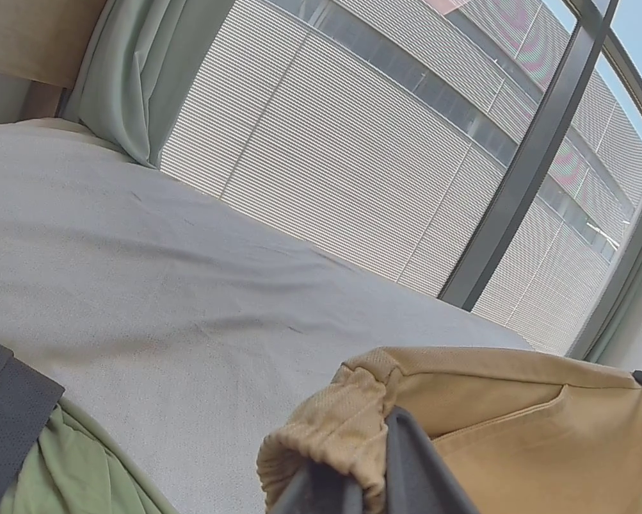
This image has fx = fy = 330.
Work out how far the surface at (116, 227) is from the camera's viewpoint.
44.2 cm
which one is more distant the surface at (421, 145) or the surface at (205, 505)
the surface at (421, 145)
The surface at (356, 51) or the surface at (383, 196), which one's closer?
the surface at (356, 51)
